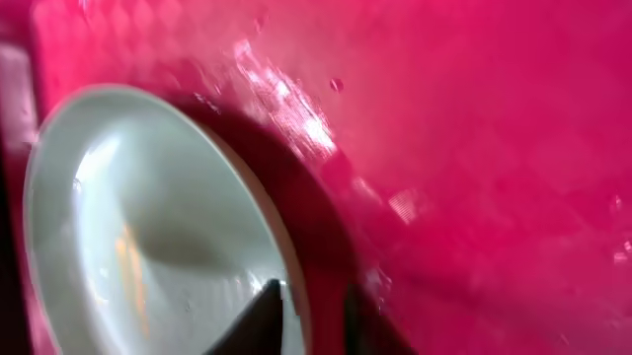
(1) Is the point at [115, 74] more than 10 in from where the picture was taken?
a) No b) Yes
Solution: a
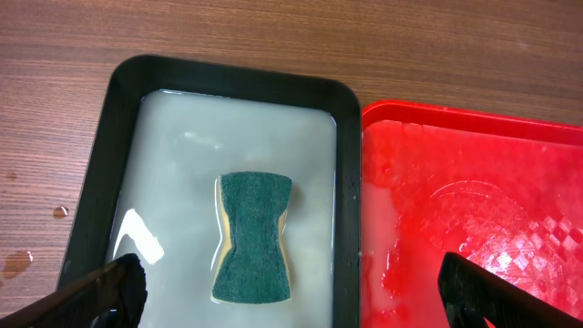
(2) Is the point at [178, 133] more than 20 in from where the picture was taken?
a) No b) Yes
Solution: a
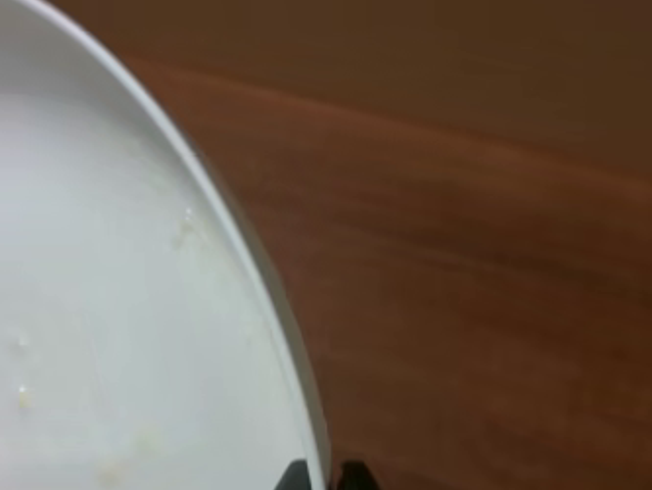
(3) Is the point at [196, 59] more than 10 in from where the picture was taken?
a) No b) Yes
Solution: b
